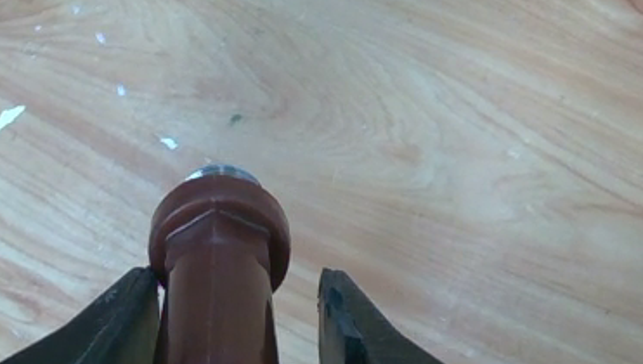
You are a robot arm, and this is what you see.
Input: Is the spot at pixel (35,283) nearer the camera than the spot at pixel (227,281) is? Write 1 for yes and 0 for no.
Output: 0
Input: How far into the scene is the dark reddish-brown tap at (217,351), counting from the camera? Give it in inches. Round it.
Output: about 4 in
Input: Of the spot at pixel (278,269) and the spot at pixel (38,222), which is a longer way from the camera?
Output: the spot at pixel (38,222)
Input: How far away does the spot at pixel (253,305) sit from the point where this was shot? Give it in inches. Round it.
Output: about 5 in
Input: Measure how far the spot at pixel (23,278) and the spot at pixel (278,269) are from each other. Give it in inches. Round it.
Output: about 7 in
Input: The spot at pixel (472,84) — depth? Give it in inches. Round it.
Output: about 10 in
Input: camera to the spot at pixel (23,278) distance pls
Give it in inches. Round it.
Output: about 11 in
